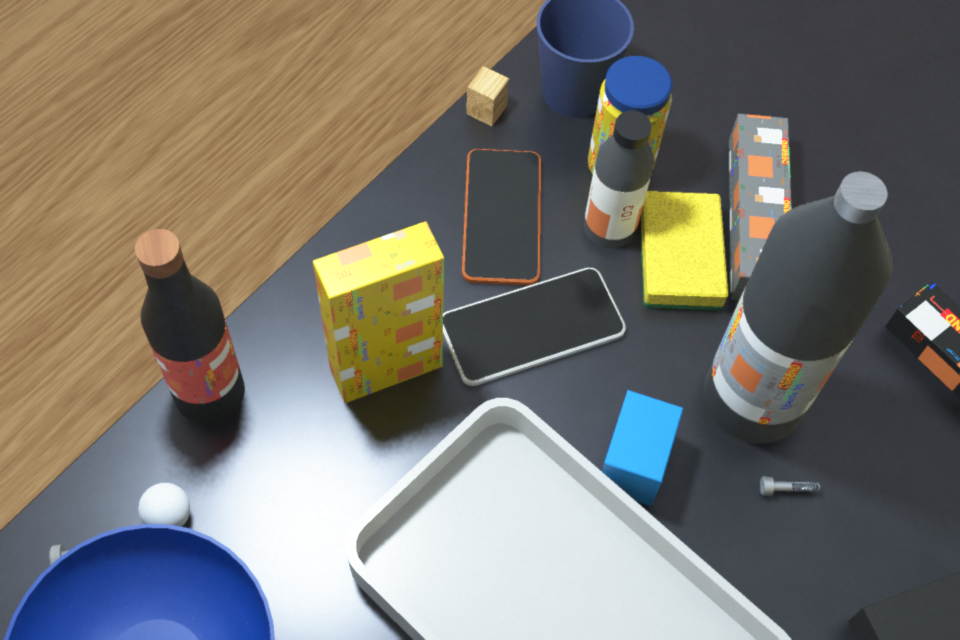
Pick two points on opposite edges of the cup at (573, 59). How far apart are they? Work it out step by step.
Real size: about 7.5 cm
Opposite edges: (540, 59), (621, 59)
Size in the image = 621 - 540 = 81 px
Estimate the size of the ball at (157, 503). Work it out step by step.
Real size: about 3.9 cm
Opposite edges: (139, 502), (189, 506)
Size in the image = sqrt((189 - 139)^2 + (506 - 502)^2) = 50 px
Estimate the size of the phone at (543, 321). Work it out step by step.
Real size: about 15.3 cm
Opposite edges: (451, 352), (612, 299)
Size in the image = sqrt((612 - 451)^2 + (352 - 299)^2) = 169 px
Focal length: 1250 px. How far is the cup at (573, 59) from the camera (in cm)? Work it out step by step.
Distance = focal length * real size / size in the image = 1250 * 7.5 / 81 = 115.7 cm
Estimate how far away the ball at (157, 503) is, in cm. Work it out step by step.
Distance = focal length * real size / size in the image = 1250 * 3.9 / 50 = 97.5 cm
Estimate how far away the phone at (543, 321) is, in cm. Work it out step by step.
Distance = focal length * real size / size in the image = 1250 * 15.3 / 169 = 113.2 cm
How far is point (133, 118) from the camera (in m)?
2.191
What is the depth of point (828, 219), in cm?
82.3
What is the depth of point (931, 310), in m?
1.081
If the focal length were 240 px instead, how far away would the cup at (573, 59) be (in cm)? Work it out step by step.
Distance = focal length * real size / size in the image = 240 * 7.5 / 81 = 22.2 cm
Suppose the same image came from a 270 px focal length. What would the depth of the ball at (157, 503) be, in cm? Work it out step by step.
Distance = focal length * real size / size in the image = 270 * 3.9 / 50 = 21.1 cm
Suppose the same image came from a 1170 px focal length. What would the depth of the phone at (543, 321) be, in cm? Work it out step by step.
Distance = focal length * real size / size in the image = 1170 * 15.3 / 169 = 105.9 cm
